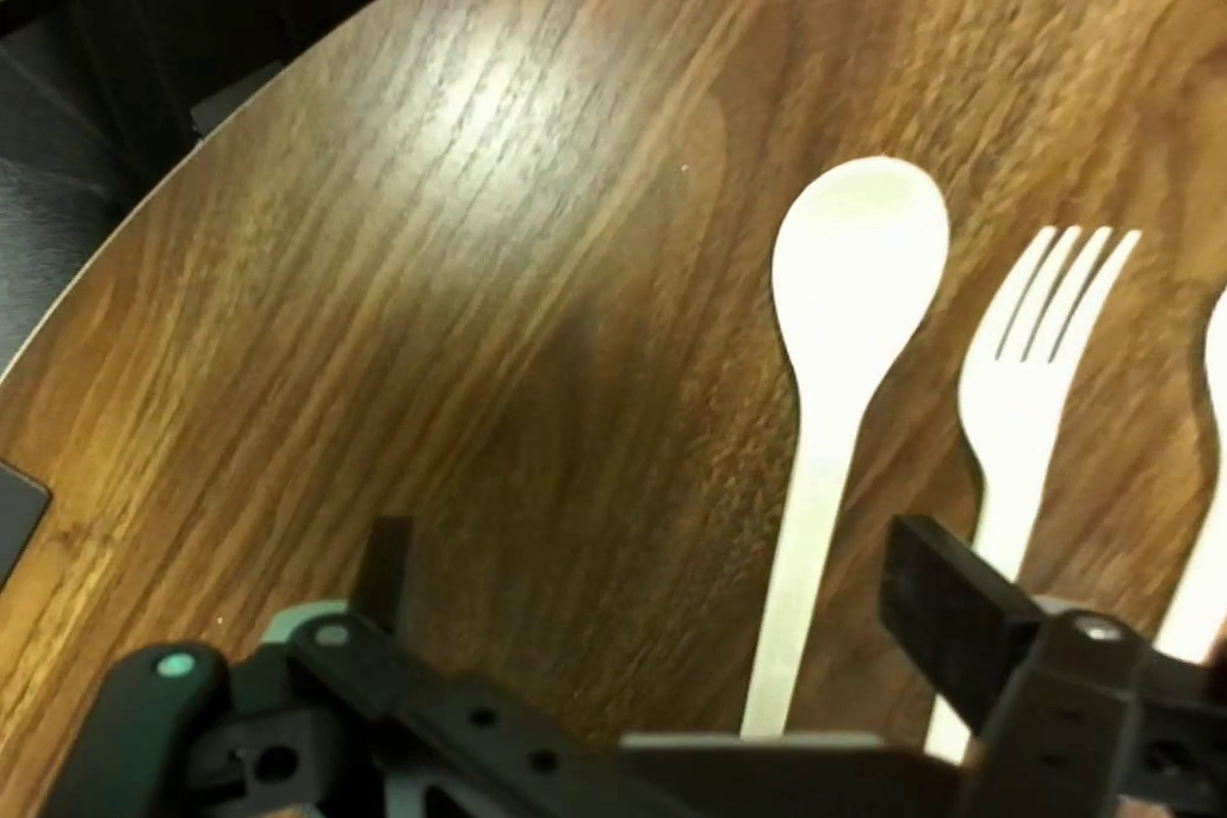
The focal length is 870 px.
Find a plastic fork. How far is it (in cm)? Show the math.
Location: (1015, 407)
Opposite edges: (964, 366), (1064, 402)
Size in the image = √((1064 - 964)² + (402 - 366)²) = 106 px
Real size ≈ 2.5 cm
Distance = focal length × real size / size in the image = 870 × 2.5 / 106 = 20.5 cm
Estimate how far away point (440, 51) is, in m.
0.19
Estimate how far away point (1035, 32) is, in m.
0.19
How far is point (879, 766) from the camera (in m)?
0.09
